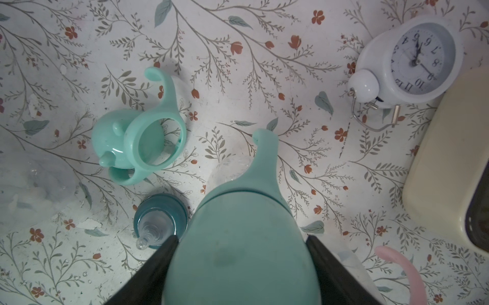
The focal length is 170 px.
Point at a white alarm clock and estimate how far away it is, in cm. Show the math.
Position in the image: (410, 61)
Edges: (380, 34), (424, 102)
Apparent size = sqrt((424 - 380)^2 + (102 - 34)^2) = 81 px
Real size ≈ 8.4 cm
Depth = focal length * real size / apparent size = 170 * 8.4 / 81 = 17.6 cm
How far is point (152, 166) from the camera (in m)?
0.19
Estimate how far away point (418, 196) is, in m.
0.21
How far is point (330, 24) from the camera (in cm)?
21.7
